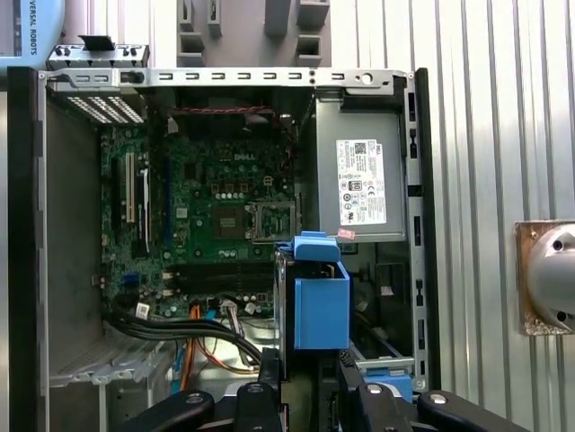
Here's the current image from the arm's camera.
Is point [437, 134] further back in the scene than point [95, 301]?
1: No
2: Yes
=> 2
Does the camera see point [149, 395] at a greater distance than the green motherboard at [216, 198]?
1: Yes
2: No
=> 2
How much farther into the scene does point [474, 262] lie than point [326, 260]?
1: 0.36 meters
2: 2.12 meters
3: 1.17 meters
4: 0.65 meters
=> 1
